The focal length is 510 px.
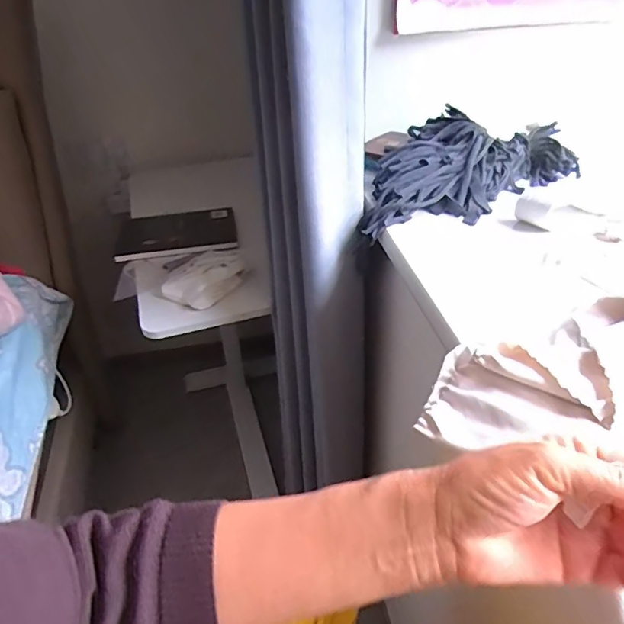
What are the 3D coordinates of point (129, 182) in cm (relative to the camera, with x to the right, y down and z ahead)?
(-49.2, -34.8, 136.9)

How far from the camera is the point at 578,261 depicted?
2.003 ft

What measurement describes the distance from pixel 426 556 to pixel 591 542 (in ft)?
0.297

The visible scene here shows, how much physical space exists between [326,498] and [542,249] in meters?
0.471

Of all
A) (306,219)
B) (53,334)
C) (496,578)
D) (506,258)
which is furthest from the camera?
(53,334)

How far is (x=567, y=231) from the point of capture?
64.6 centimetres

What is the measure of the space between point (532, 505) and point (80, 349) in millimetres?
1699

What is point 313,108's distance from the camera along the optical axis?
1.913 feet

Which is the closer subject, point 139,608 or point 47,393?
point 139,608

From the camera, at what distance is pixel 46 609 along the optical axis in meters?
0.246

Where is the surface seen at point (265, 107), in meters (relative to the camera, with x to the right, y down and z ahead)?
(-0.059, -0.259, 0.643)

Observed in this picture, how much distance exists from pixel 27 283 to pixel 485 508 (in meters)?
1.174

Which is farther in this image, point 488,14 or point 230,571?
point 488,14

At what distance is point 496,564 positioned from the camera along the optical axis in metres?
0.258

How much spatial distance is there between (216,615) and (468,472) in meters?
0.161

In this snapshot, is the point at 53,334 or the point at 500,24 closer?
the point at 500,24

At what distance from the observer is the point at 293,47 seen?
22.15 inches

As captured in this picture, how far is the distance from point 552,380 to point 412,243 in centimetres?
28.6

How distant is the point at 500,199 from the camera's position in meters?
0.742

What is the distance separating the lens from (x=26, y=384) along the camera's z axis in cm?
100.8

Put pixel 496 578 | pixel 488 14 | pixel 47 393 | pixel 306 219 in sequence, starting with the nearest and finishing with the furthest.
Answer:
pixel 496 578 < pixel 306 219 < pixel 488 14 < pixel 47 393

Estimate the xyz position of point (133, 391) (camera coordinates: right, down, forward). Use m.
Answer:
(-0.597, 0.266, 1.696)

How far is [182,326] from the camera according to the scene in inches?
33.56
